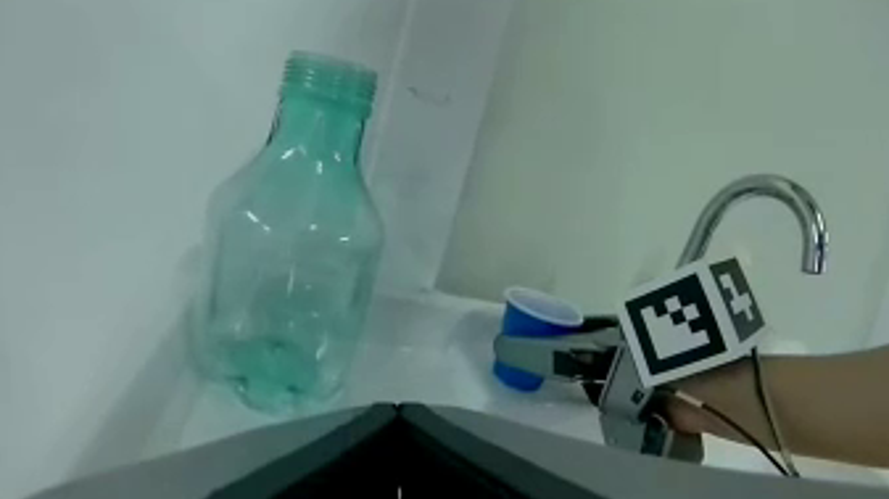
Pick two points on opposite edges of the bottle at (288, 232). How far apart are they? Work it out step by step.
True size ≈ 12.0 cm
Edges: (210, 220), (382, 247)
Apparent size = √((382 - 210)² + (247 - 220)²) = 174 px
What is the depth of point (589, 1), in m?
0.51
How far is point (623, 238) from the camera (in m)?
0.59
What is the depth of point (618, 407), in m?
0.23
